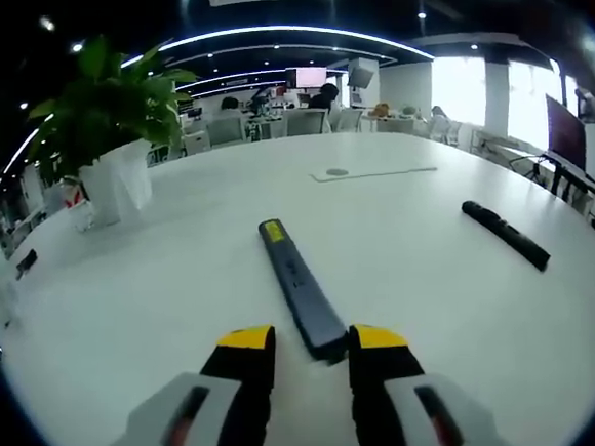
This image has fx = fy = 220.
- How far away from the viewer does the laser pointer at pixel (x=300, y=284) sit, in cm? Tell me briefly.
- The depth of the laser pointer at pixel (x=300, y=284) is 14.3 centimeters.
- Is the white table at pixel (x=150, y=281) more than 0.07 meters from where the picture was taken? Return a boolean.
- true
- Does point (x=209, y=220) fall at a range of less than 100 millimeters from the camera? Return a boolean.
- false
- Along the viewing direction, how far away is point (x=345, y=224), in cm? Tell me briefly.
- The camera sees point (x=345, y=224) at a depth of 22.8 centimeters.
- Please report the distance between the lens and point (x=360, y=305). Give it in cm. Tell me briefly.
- Point (x=360, y=305) lies at roughly 13.5 centimeters from the camera.
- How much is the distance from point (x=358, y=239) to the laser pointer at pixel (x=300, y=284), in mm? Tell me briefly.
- From point (x=358, y=239) to the laser pointer at pixel (x=300, y=284) it is 86 millimeters.
